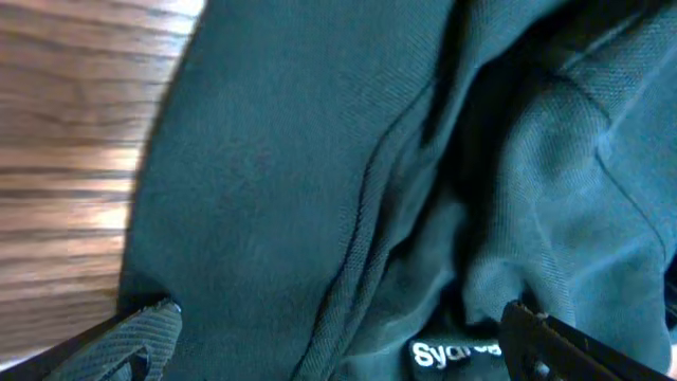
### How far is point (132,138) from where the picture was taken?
~7.7 centimeters

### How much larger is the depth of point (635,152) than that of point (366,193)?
~2.1 centimeters

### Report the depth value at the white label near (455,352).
~13.7 centimeters

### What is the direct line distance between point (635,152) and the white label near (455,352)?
~10.1 centimeters

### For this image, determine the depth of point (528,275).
~12.1 centimeters

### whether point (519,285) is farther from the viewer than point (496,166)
yes

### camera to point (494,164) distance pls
~10.2 centimeters

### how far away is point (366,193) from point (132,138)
~6.2 centimeters

